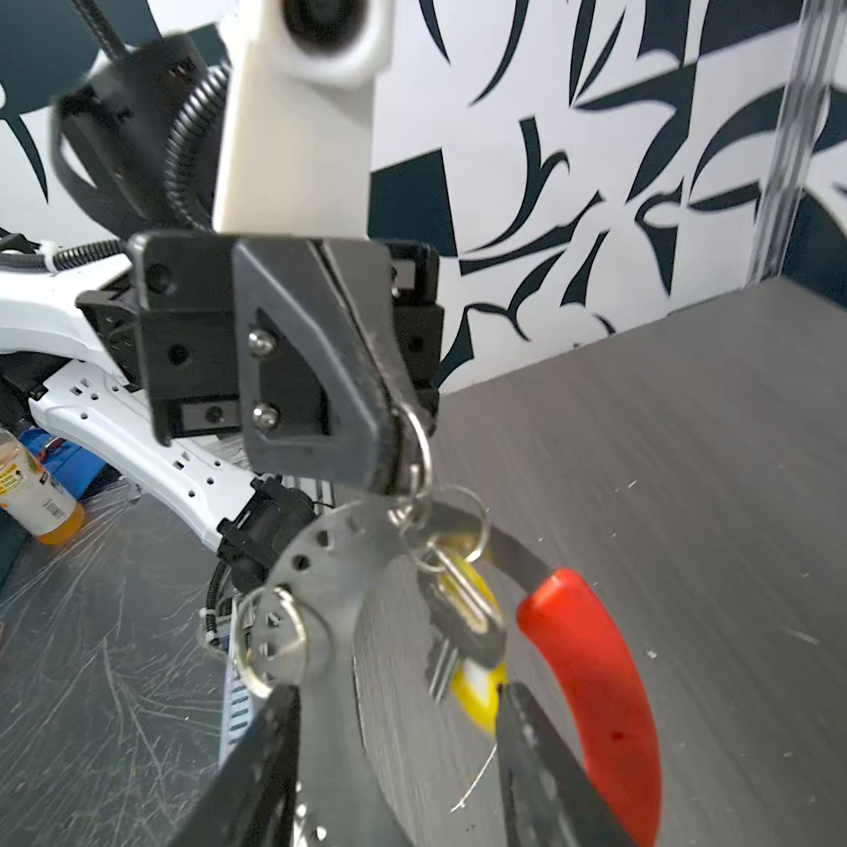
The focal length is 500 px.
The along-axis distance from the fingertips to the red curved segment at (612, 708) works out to 0.8 cm.
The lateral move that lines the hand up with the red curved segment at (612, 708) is 4.7 cm to the right.
